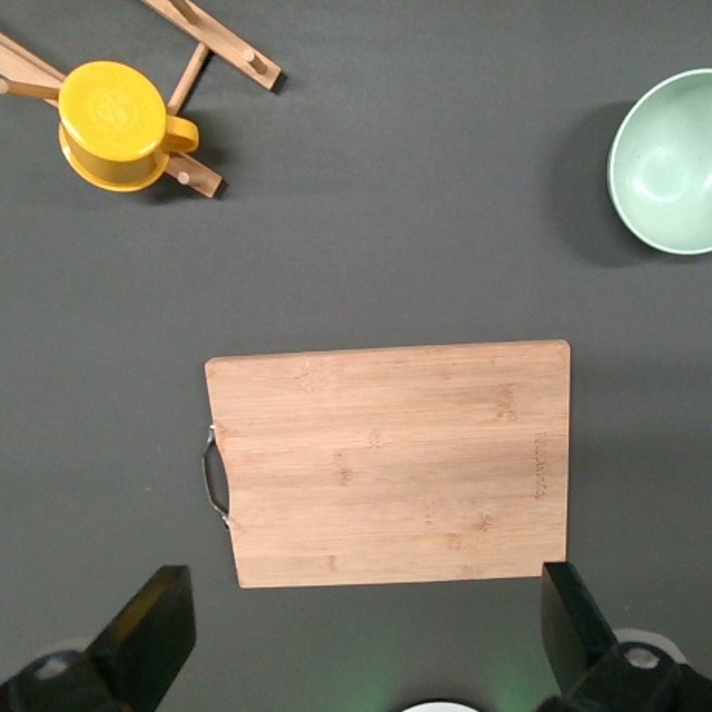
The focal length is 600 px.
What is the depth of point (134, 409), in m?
0.564
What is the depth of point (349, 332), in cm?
54.3
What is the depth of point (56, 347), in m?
0.549
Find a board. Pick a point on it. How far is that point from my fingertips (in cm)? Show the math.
Where the fingertips would meet: pixel (369, 602), depth ≈ 16.4 cm
Board: pixel (410, 463), depth ≈ 56.1 cm
Forward = object depth - fingertip depth = 56.1 - 16.4 = 39.7 cm
Right of the fingertips ≈ 1.4 cm
Down from the fingertips ≈ 1.9 cm
Total distance = √(forward² + right² + down²) = √(39.7² + 1.4² + 1.9²) = 39.8 cm
